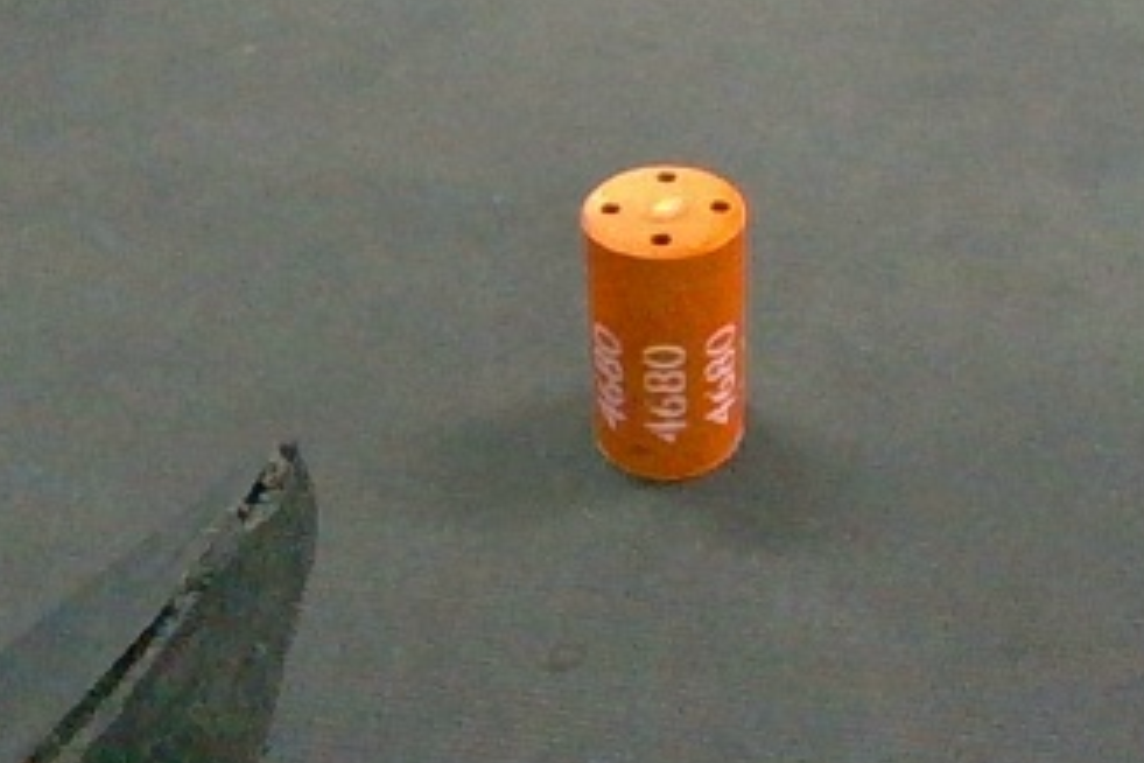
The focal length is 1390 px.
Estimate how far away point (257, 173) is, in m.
0.556
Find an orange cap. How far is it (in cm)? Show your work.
Pixel: (669, 323)
Endpoints: (662, 166), (662, 481)
Size in pixels = 481 - 166 = 315 px
True size ~ 9.1 cm
Distance = focal length * true size / size in pixels = 1390 * 9.1 / 315 = 40.2 cm
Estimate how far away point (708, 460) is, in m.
0.403
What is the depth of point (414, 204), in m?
0.535
